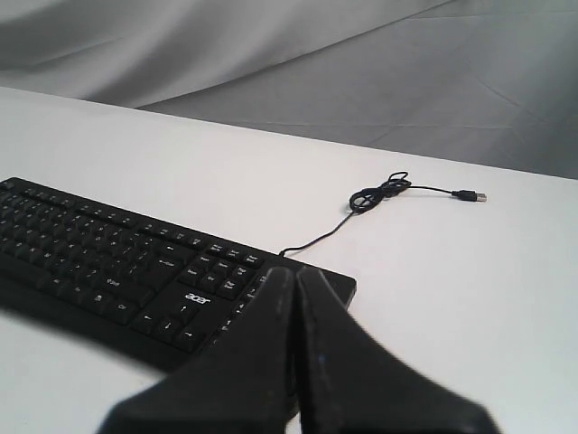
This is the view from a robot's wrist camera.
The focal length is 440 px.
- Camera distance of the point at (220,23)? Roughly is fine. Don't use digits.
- One thousand twenty-three millimetres.
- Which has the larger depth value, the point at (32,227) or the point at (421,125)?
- The point at (421,125).
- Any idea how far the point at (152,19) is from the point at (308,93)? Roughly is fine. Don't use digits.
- Four hundred two millimetres.
